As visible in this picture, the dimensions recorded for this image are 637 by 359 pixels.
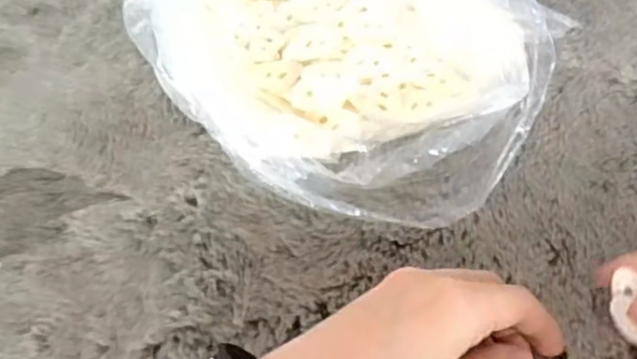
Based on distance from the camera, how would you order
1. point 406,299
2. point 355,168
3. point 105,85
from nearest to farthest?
point 406,299, point 355,168, point 105,85

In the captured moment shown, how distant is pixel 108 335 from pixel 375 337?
142 millimetres

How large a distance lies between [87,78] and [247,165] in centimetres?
13.7

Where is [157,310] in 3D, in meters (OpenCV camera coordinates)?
(-0.073, 0.060, 0.332)

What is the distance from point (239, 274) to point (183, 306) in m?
0.029

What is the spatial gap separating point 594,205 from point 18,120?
298mm

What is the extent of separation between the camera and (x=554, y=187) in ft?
1.127

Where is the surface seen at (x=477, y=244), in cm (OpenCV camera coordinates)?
(7.7, 3.1, 33.4)

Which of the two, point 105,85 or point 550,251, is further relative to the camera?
point 105,85

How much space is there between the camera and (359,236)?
1.116 feet

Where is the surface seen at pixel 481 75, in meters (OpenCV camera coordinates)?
(0.080, -0.051, 0.338)

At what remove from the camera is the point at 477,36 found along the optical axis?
0.346m

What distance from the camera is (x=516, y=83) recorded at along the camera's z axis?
0.333 m

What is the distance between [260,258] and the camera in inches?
13.33

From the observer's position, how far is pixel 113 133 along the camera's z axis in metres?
0.376

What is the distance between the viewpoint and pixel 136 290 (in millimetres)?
338

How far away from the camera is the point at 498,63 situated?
0.339 meters

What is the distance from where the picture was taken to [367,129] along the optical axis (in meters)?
0.327

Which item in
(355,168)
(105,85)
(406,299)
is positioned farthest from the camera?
(105,85)

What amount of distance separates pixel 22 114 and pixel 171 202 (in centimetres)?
9.8

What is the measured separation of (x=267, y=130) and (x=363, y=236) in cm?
7.0

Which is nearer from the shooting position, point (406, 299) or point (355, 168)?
point (406, 299)
